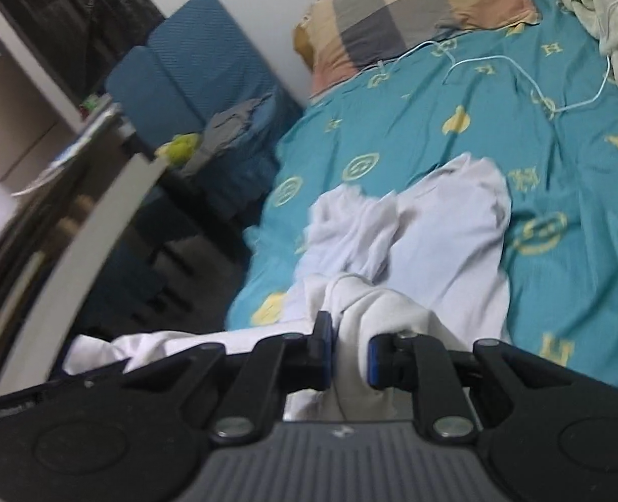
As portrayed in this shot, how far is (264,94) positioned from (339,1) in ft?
1.752

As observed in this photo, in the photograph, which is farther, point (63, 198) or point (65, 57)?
point (65, 57)

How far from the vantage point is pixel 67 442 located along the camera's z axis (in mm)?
45

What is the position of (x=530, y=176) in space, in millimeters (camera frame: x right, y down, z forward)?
(296, -99, 437)

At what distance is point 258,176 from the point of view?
1.295 m

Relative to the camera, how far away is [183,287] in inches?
68.44

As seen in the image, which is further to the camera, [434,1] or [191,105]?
[191,105]

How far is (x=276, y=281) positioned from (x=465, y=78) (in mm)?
557

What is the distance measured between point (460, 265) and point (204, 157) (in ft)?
3.470

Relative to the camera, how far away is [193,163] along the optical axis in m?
1.262

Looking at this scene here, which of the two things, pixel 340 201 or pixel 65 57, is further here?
pixel 65 57

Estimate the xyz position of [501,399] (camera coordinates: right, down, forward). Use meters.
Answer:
(0.036, 0.029, 0.061)

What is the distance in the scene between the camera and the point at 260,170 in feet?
4.192

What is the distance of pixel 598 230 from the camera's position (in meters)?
0.318

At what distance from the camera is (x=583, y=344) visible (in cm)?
27.3

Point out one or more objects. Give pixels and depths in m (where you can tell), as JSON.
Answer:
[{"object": "white cable", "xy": [527, 76]}, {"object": "blue chair", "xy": [196, 62], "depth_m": 1.370}, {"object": "dark desk", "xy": [35, 219], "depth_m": 0.650}]

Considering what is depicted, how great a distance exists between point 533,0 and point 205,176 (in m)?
1.203

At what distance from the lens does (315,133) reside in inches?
35.08
